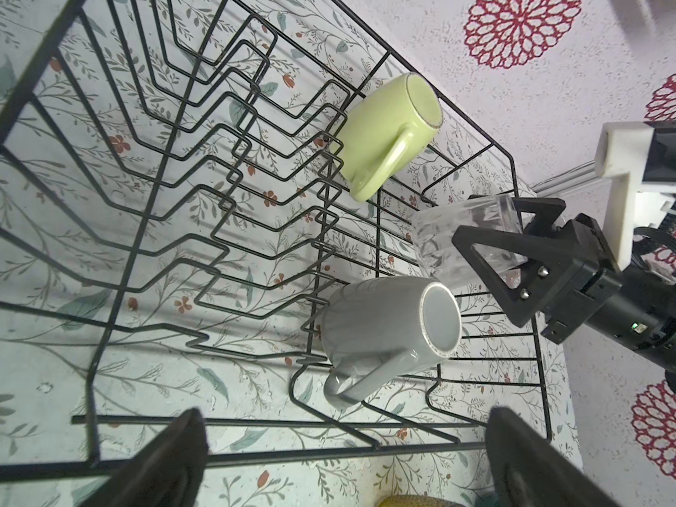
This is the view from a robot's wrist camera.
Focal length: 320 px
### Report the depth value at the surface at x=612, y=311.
8.2 inches

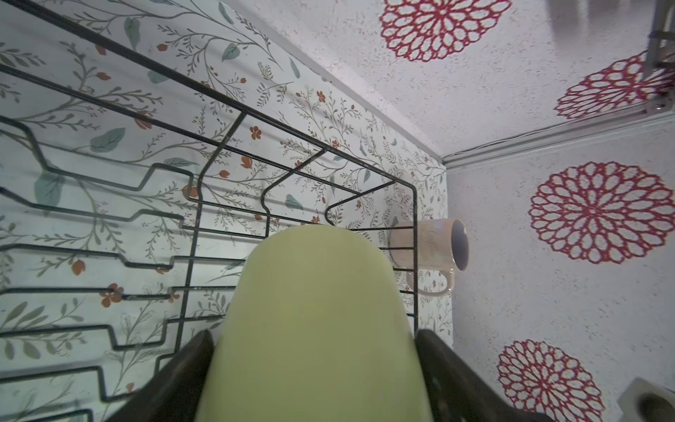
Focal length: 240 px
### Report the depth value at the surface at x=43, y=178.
6.9 inches

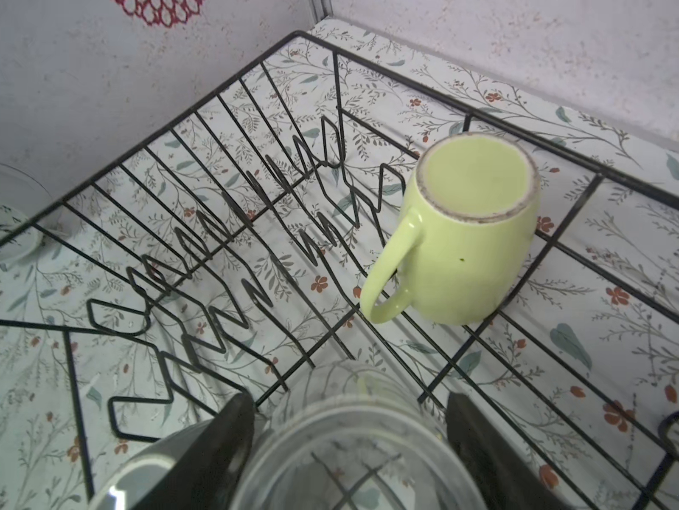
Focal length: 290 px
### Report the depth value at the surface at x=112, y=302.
13.1 inches

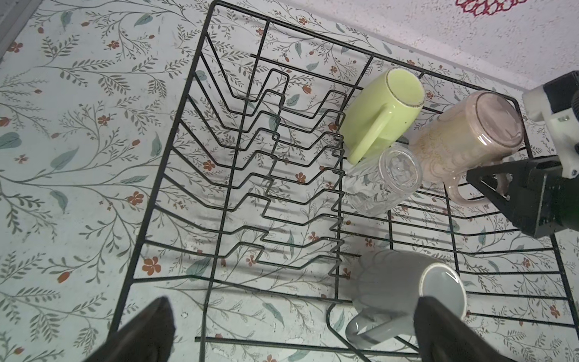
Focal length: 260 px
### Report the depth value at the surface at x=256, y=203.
13.4 inches

